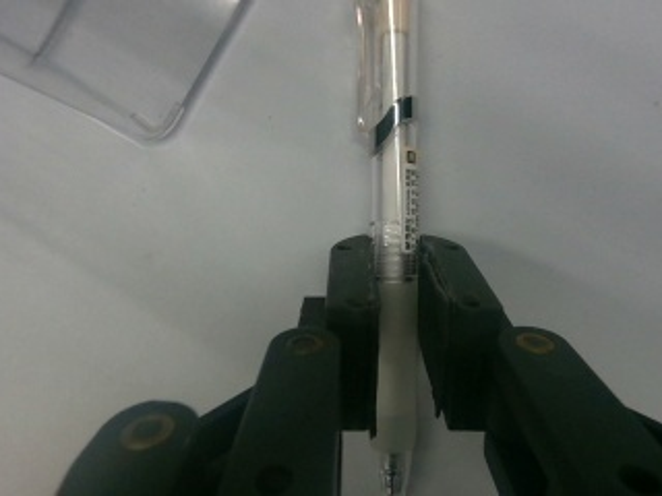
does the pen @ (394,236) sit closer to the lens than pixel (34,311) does Yes
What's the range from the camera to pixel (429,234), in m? Roughly 0.108 meters
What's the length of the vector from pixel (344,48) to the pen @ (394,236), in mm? Roughly 54 millimeters
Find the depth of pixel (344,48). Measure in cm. Roughly 11.5 centimeters
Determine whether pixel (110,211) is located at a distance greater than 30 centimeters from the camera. No
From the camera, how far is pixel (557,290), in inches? Roughly 4.2 inches
